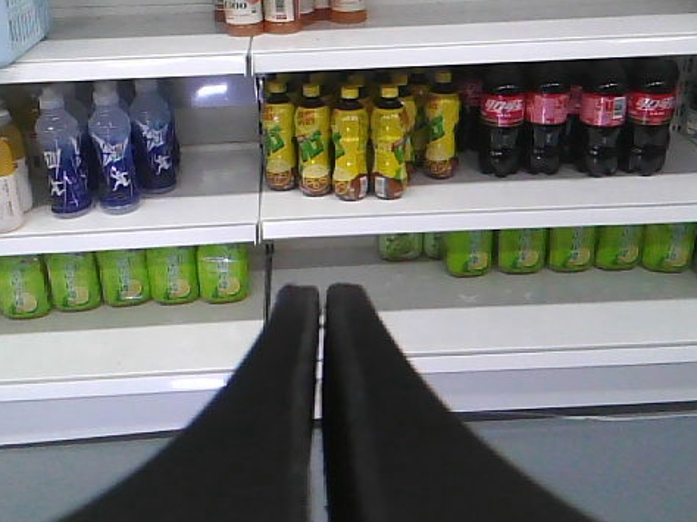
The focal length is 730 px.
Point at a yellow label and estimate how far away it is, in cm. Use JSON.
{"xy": [443, 109], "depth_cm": 114.8}
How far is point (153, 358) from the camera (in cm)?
117.9
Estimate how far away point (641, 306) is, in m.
1.419
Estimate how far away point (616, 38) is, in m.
1.156
